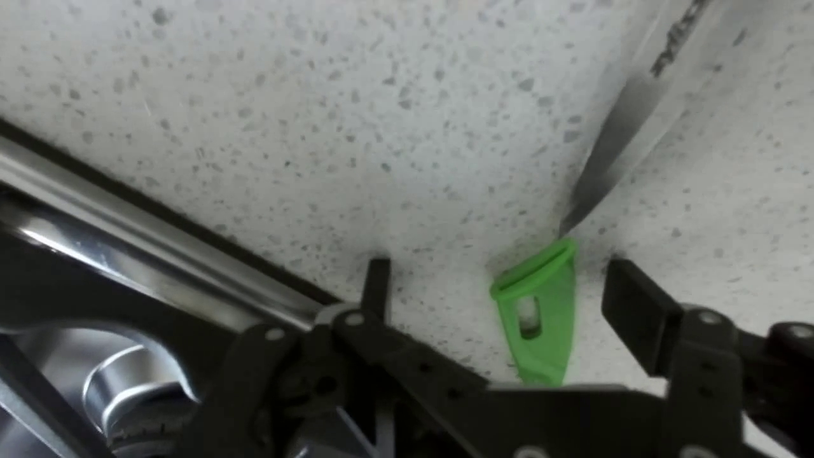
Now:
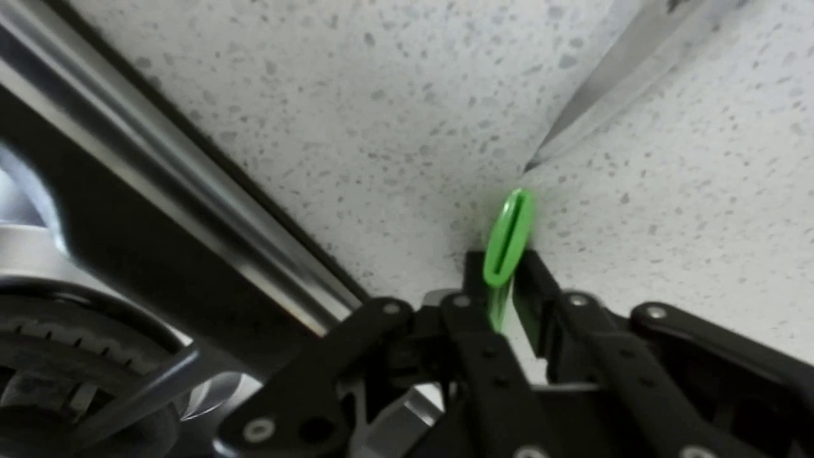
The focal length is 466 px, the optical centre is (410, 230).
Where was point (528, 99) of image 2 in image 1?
[543, 175]
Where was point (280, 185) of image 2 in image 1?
[346, 288]
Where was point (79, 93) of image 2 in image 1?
[179, 268]
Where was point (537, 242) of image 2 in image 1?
[596, 287]
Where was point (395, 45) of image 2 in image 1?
[408, 165]
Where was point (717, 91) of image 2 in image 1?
[743, 120]
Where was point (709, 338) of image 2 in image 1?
on the gripper
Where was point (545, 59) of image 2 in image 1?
[548, 140]
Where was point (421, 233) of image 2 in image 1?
[480, 301]
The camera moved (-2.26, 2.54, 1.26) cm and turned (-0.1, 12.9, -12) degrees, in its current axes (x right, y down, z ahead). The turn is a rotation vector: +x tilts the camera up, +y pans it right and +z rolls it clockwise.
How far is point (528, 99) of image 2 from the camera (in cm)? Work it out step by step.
Same point in image 1: (543, 175)
Lens distortion: small
Without the rotation = (543, 175) rotated by (0.1, -12.9, 12) degrees = (444, 193)
Shift in y = 193 - 99 = 94 px
Pixels from centre = 193 - 230 = -37 px
Depth = (focal length * move down - pixels from centre * move ahead) / shift = (466 * 2.54 - (-37) * 1.26) / 94 = (1183.64 - (-46.62)) / 94 = 1230.26 / 94 = 13.1 cm
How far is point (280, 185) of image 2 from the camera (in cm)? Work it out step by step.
Same point in image 1: (346, 288)
Lens distortion: small
Without the rotation = (346, 288) rotated by (0.1, -12.9, 12) degrees = (223, 264)
Shift in y = 264 - 185 = 79 px
Pixels from centre = 264 - 230 = 34 px
Depth = (focal length * move down - pixels from centre * move ahead) / shift = (466 * 2.54 - 34 * 1.26) / 79 = (1183.64 - 42.84) / 79 = 1140.8 / 79 = 14.4 cm
